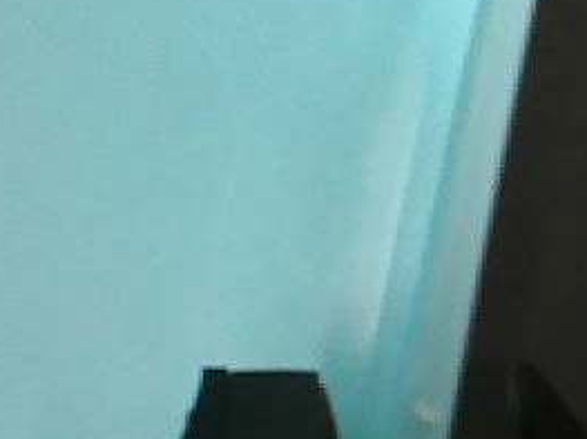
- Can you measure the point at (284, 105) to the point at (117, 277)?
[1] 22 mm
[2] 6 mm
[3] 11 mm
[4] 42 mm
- [4] 42 mm
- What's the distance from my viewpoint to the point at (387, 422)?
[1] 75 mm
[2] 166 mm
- [2] 166 mm
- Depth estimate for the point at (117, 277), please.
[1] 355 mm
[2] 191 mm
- [2] 191 mm
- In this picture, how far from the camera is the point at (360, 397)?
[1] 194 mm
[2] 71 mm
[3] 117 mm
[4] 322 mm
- [1] 194 mm
